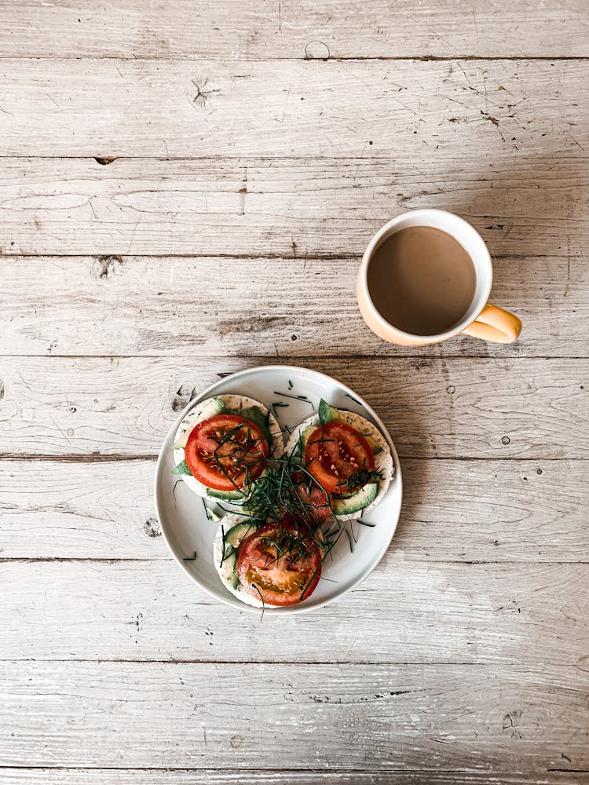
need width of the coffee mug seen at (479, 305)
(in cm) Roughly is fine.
10 cm
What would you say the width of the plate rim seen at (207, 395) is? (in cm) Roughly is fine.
20 cm
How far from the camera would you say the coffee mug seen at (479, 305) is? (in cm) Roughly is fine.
58 cm
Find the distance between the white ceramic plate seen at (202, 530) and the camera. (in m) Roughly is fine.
0.64 m
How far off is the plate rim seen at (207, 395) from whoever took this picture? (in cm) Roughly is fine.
63 cm
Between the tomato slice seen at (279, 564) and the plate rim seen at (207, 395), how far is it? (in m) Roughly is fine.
0.15 m
